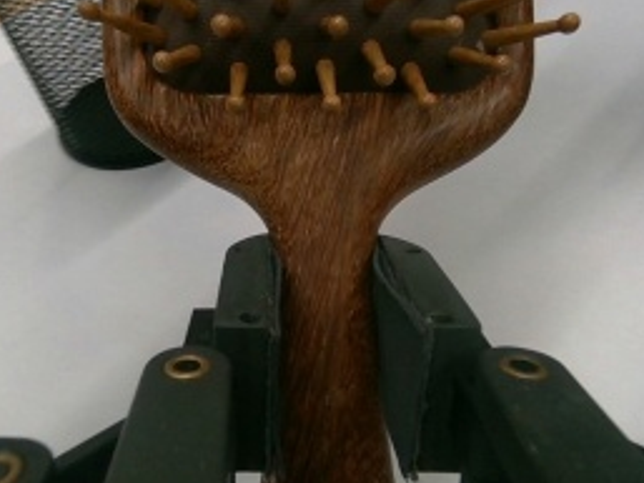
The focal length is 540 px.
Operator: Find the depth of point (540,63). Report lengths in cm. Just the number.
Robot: 29.1
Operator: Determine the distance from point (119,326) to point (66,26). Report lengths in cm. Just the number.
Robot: 11.6
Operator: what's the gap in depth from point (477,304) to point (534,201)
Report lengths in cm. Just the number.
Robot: 3.2
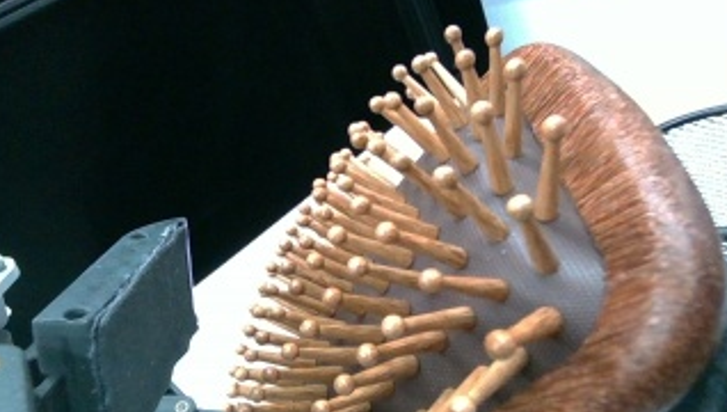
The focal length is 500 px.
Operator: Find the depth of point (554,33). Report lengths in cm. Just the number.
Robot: 154.4
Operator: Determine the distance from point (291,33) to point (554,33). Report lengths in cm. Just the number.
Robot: 79.1
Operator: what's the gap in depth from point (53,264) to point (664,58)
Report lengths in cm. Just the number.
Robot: 27.3
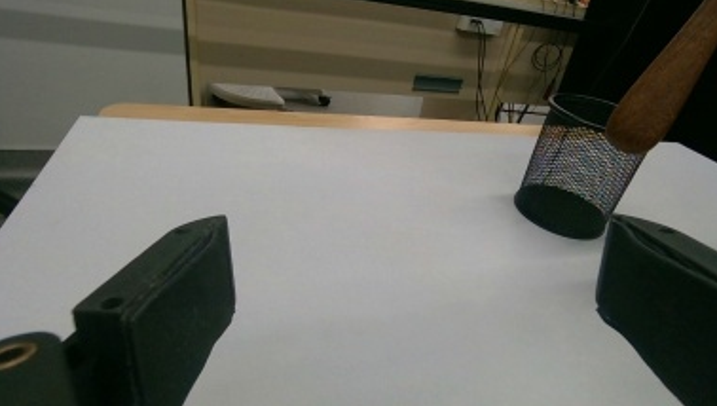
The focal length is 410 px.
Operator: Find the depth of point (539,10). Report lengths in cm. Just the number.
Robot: 144.0
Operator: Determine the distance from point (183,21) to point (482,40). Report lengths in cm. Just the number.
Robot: 105.1
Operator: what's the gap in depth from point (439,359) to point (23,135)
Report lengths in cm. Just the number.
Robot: 104.9
